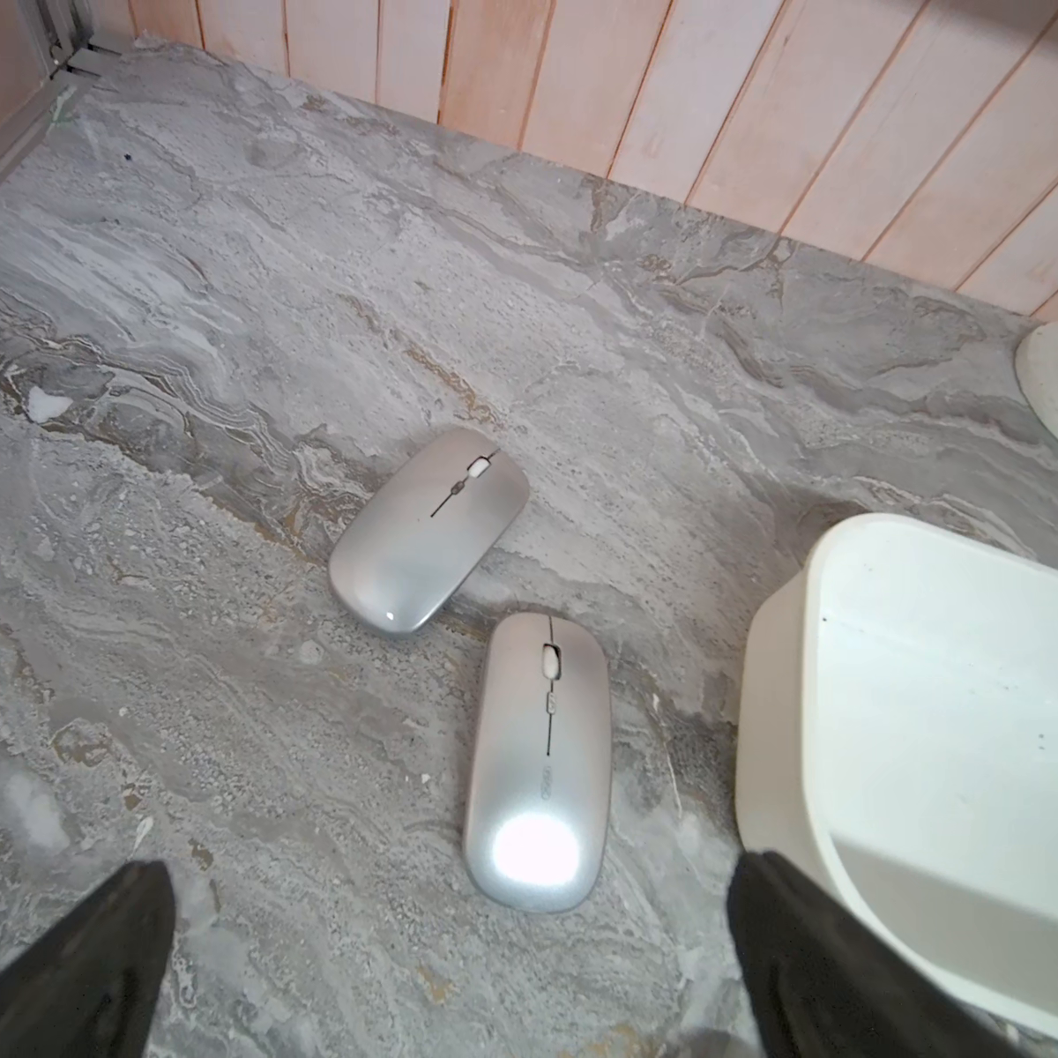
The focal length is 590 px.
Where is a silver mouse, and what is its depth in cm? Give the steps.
Location: (533, 843)
Opposite edges: (474, 755), (610, 770)
Size in the image = √((610 - 474)² + (770 - 755)²) = 137 px
Real size ≈ 5.4 cm
Distance = focal length · real size / size in the image = 590 · 5.4 / 137 = 23.3 cm
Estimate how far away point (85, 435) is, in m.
0.288
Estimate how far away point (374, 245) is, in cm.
37.0
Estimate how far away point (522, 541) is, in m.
0.296
